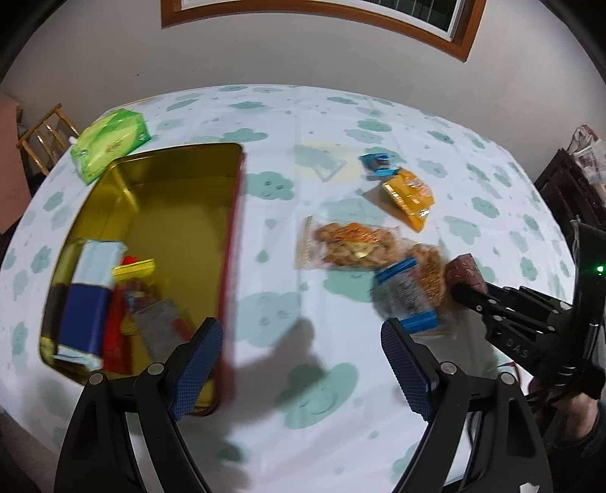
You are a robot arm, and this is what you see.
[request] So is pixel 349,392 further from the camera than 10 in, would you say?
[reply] No.
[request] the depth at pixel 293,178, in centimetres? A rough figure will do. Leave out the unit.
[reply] 26
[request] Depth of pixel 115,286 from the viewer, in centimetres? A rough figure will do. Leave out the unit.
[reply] 15
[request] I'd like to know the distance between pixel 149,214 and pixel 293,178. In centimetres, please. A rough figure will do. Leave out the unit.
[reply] 17
